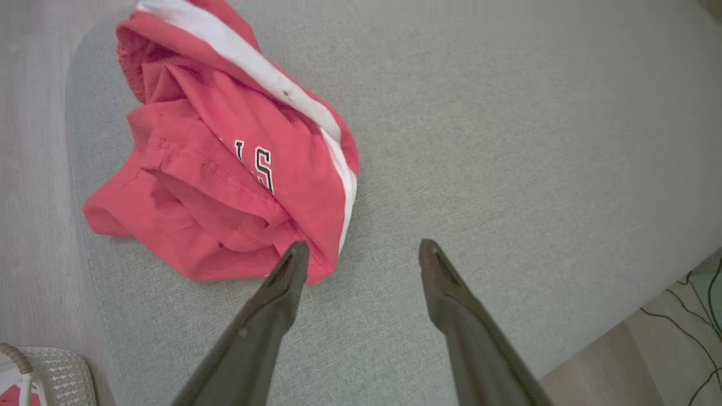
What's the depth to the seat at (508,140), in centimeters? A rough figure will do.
About 34 centimeters
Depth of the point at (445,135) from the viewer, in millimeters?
About 319 millimeters
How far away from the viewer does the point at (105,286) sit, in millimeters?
About 223 millimeters
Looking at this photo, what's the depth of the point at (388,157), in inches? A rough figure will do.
About 11 inches
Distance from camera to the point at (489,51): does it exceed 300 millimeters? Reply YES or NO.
YES
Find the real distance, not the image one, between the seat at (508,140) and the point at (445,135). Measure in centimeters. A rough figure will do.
About 8 centimeters
